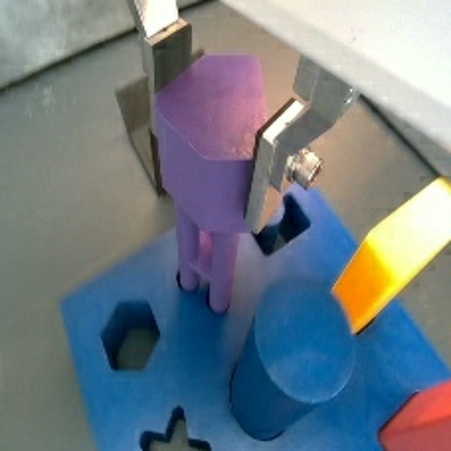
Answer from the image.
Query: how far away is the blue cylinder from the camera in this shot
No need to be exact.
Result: Maybe 5 inches.
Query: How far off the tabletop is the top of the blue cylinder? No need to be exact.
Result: It reaches 6 inches.
